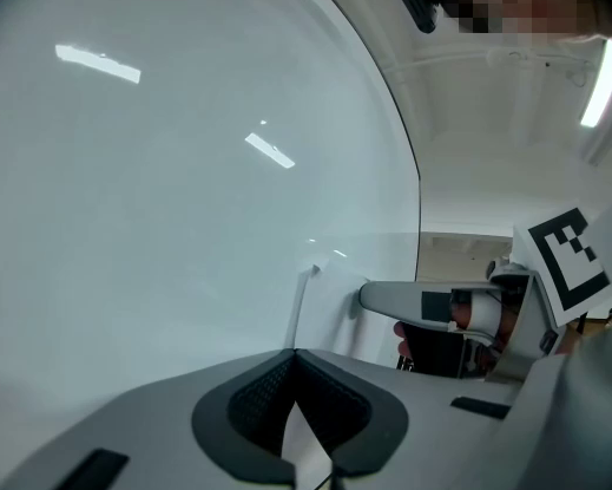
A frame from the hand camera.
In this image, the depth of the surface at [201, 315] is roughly 6 centimeters.
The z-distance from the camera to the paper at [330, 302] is 14 centimeters.
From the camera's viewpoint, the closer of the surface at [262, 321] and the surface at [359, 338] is the surface at [262, 321].
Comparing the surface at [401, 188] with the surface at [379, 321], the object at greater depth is the surface at [401, 188].
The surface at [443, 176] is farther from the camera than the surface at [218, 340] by 232 centimeters.
